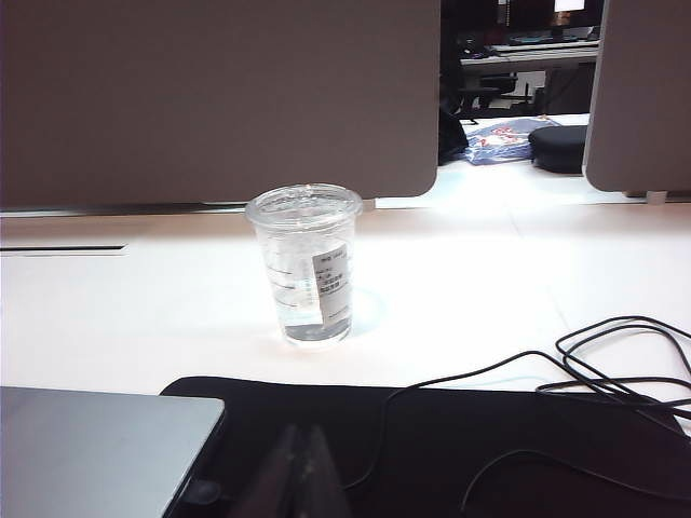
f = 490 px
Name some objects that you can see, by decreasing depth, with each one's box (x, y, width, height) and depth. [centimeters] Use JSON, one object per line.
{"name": "clear plastic bag", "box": [464, 117, 95, 48], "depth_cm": 101.5}
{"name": "gray desk divider panel", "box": [1, 0, 438, 208], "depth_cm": 69.9}
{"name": "gray desk divider panel", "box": [584, 0, 107, 192], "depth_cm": 65.9}
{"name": "clear plastic cup", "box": [245, 183, 117, 164], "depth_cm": 37.2}
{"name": "black cable", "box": [536, 391, 155, 28], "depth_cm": 33.2}
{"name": "black desk mat", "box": [162, 377, 529, 141], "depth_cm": 31.3}
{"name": "silver laptop", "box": [0, 387, 223, 131], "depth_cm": 30.1}

